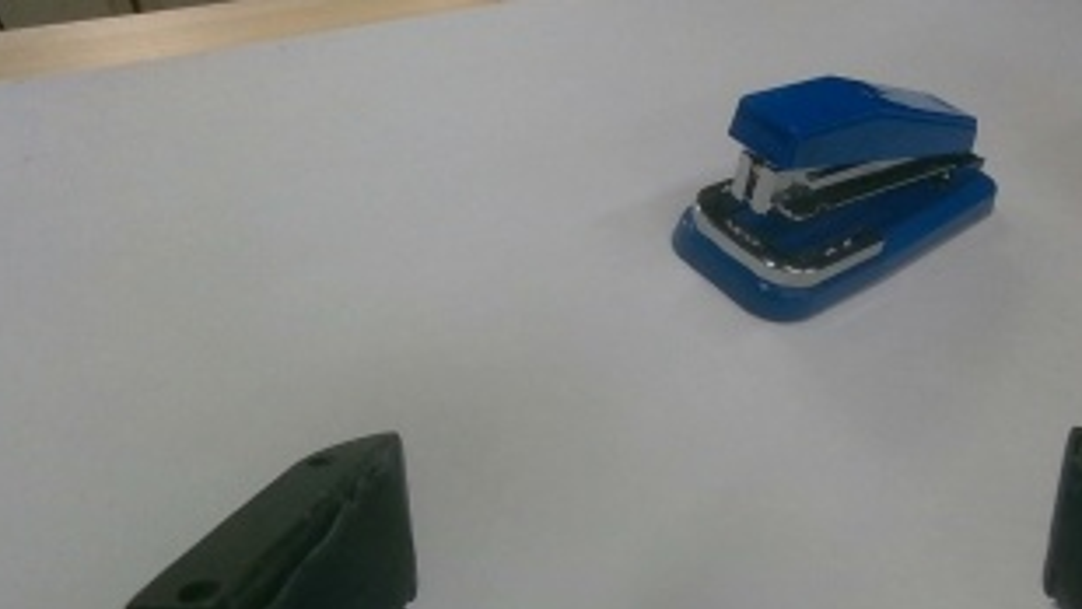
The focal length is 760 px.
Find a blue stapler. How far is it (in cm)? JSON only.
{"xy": [859, 183], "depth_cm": 25.3}
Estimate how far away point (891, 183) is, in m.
0.260
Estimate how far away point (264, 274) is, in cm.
22.2
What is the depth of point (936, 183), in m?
0.282
